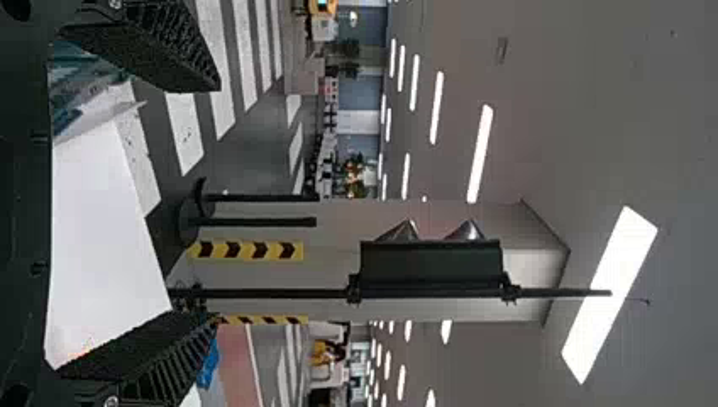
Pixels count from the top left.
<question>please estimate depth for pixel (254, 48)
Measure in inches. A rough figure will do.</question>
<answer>165in</answer>
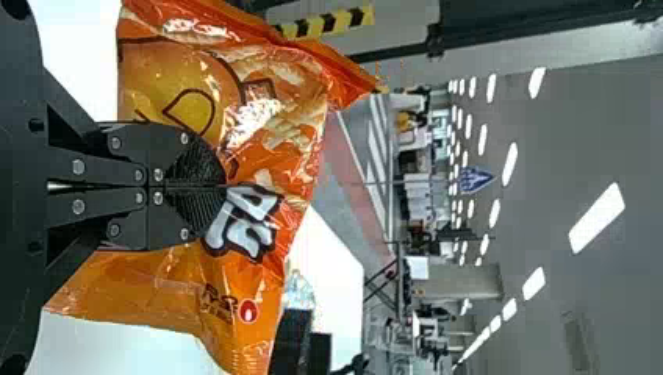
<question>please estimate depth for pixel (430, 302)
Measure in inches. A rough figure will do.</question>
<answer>304in</answer>
